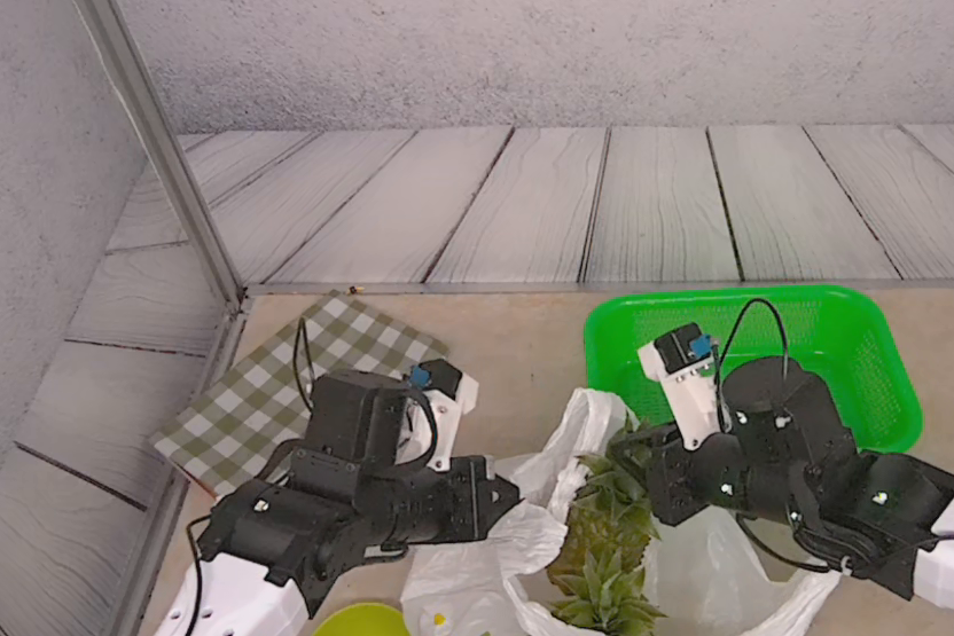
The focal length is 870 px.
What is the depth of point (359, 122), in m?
1.08
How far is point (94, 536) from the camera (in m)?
0.94
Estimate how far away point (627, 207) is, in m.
1.17
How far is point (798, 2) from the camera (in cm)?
96.5
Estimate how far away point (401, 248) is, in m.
1.23
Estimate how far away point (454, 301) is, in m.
1.24
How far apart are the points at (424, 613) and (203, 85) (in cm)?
67.6
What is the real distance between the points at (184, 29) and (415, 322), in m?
0.45
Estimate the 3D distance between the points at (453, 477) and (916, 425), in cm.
56.0
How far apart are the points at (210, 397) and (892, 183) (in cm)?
92.9
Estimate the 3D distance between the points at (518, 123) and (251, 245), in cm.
43.4
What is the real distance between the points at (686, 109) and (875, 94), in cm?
22.8
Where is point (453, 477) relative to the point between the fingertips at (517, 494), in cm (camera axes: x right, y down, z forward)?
-4.2, -2.8, -9.0
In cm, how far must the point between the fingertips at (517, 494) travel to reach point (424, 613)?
15.2
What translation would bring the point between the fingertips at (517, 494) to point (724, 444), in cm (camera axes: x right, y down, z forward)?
16.6, -5.6, -10.6
